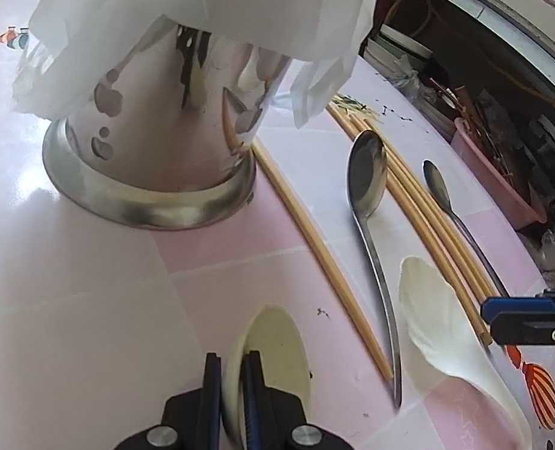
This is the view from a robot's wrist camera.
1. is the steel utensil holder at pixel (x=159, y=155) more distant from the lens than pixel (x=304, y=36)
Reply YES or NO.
YES.
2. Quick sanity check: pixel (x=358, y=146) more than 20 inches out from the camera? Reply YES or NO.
NO.
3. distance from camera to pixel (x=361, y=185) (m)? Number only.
0.232
